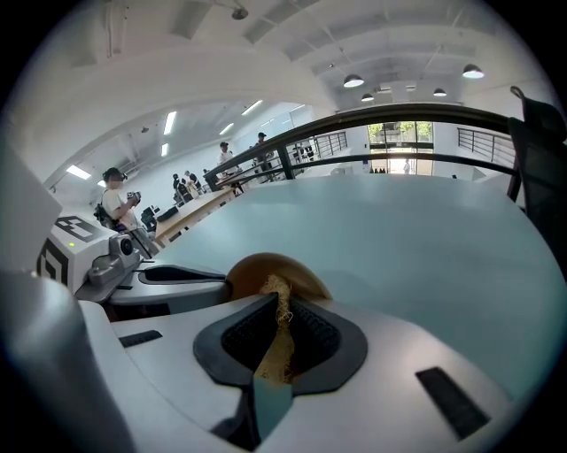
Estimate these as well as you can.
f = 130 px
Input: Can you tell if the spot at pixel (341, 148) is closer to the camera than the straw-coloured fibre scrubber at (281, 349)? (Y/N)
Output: N
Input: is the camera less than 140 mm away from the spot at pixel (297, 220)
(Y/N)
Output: N
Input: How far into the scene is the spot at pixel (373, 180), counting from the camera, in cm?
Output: Maybe 39.2 cm.
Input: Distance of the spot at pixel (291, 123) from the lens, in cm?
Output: Around 445.2 cm.
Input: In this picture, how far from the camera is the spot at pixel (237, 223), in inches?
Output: 17.3 in.
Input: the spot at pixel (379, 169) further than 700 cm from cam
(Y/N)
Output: N
